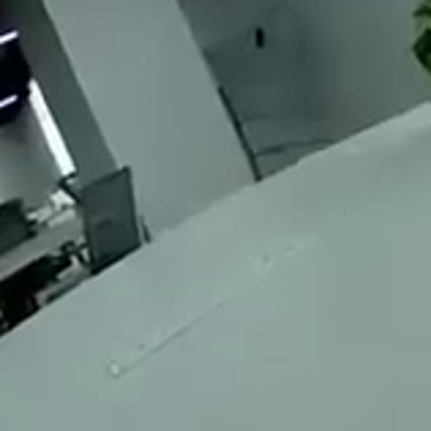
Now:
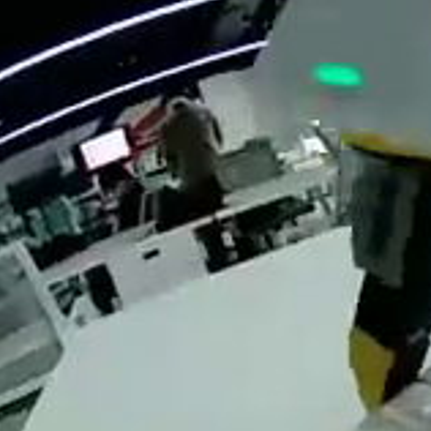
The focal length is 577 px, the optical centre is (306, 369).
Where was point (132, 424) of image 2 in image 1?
out of view
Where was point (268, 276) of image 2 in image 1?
[19, 350]
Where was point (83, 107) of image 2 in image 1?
out of view
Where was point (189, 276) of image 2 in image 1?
out of view
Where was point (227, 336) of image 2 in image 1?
out of view
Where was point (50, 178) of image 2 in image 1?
out of view
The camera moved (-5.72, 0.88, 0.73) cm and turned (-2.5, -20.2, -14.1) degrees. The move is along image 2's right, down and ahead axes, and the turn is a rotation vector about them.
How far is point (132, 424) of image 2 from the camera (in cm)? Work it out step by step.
Match in image 1: out of view, so can't triangulate
Estimated depth ≈ 55.1 cm
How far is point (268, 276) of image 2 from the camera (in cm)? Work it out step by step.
Match in image 1: (19, 350)
Lens distortion: too large to triangulate
Estimated depth ≈ 94.6 cm
